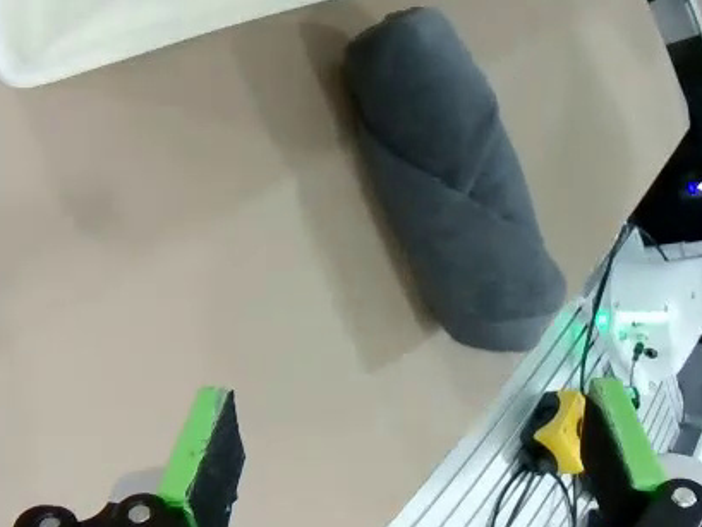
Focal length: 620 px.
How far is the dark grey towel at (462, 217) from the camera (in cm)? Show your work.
Physical size ≈ 21.4 cm
Edges: (388, 18), (512, 349)
Size in the image = √((512 − 388)² + (349 − 18)²) = 353 px
Depth = focal length × physical size / size in the image = 620 × 21.4 / 353 = 37.6 cm
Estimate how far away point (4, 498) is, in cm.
21.7
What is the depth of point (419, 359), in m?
0.412
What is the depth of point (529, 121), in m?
0.564
